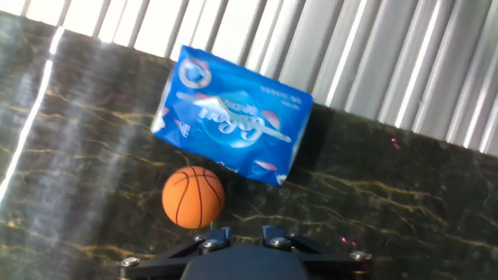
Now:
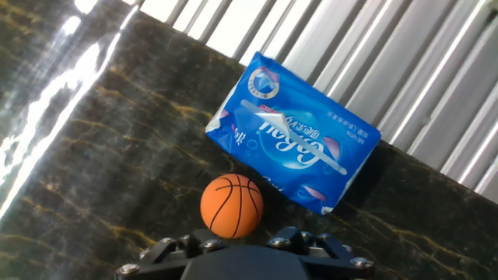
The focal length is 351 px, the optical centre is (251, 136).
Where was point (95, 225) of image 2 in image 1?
[66, 250]
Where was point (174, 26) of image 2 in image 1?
[99, 37]
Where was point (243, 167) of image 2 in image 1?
[198, 160]
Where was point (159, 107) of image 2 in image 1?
[103, 120]
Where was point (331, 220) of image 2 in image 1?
[290, 189]
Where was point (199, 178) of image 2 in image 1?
[158, 180]
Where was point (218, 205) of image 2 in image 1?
[178, 199]
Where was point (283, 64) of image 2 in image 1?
[212, 52]
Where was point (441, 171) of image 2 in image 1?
[378, 120]
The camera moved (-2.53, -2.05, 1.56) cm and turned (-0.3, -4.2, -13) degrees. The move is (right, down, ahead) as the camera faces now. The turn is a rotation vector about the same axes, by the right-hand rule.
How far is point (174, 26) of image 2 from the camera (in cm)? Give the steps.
In image 1: (99, 37)
Lens distortion: small
Corrected for the turn = (99, 37) rotated by (0.3, 4.2, 13) degrees = (154, 10)
Disparity in x = 154 − 174 = -20 px
Pixels from centre = 154 − 251 = -97 px
Depth = (focal length × move right − pixels from centre × move ahead) / disparity = (351 × (-2.53) − (-97) × 1.56) / (-20) = (-888.03 − (-151.32)) / (-20) = -736.71 / (-20) = 36.8 cm
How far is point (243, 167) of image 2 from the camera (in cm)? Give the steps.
In image 1: (198, 160)
Lens distortion: small
Corrected for the turn = (198, 160) rotated by (0.3, 4.2, 13) degrees = (220, 148)
Disparity in x = 220 − 243 = -23 px
Pixels from centre = 220 − 251 = -31 px
Depth = (focal length × move right − pixels from centre × move ahead) / disparity = (351 × (-2.53) − (-31) × 1.56) / (-23) = (-888.03 − (-48.36)) / (-23) = -839.67 / (-23) = 36.5 cm
